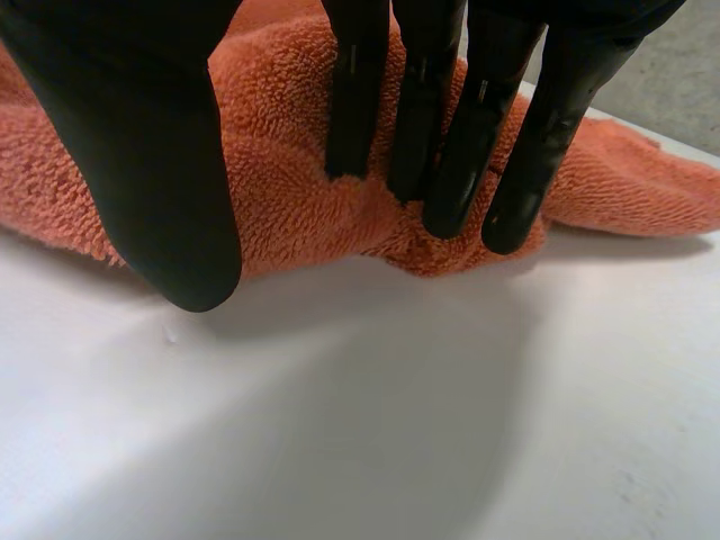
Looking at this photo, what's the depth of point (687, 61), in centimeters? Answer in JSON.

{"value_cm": 50.1}

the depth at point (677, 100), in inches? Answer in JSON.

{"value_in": 20.4}

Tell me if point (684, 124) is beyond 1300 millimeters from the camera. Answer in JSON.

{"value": false}

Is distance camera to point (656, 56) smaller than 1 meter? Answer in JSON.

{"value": true}

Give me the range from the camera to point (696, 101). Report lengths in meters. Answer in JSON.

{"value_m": 0.507}

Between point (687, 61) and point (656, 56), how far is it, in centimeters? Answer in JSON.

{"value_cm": 3.2}

